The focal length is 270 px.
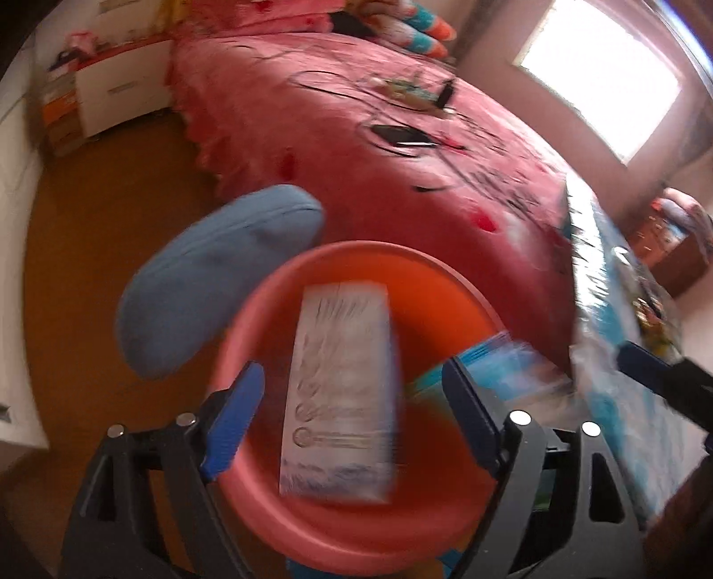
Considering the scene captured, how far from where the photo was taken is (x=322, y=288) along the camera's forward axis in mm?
177

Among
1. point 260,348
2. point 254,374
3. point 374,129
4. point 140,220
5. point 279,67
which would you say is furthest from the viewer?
point 140,220

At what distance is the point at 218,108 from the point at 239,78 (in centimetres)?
9.3

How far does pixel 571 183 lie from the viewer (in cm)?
38.9

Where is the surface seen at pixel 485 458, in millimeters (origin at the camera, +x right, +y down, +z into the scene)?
(40, 50, 64)

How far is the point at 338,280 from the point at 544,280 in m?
0.284

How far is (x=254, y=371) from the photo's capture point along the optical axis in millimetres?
108

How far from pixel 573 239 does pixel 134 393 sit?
2.904 ft

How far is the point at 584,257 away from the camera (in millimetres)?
222

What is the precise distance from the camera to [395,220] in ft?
1.034

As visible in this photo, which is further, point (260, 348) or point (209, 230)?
point (209, 230)

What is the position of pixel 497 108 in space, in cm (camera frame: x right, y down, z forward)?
(80.0, -101.2, 110.1)

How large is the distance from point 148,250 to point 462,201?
80.7cm

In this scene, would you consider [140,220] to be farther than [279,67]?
Yes

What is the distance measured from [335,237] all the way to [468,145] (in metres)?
0.393

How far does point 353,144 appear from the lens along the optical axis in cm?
34.6

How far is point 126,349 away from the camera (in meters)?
0.159

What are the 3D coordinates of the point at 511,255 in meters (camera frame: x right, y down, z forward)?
(0.192, -0.042, 0.288)

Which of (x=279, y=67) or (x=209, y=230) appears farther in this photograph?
(x=279, y=67)

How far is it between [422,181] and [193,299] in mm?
289

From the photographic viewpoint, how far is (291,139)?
38.4 centimetres

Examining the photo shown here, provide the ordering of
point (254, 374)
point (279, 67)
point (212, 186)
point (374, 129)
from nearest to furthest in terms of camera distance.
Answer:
point (254, 374)
point (374, 129)
point (279, 67)
point (212, 186)

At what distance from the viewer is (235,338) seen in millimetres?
130
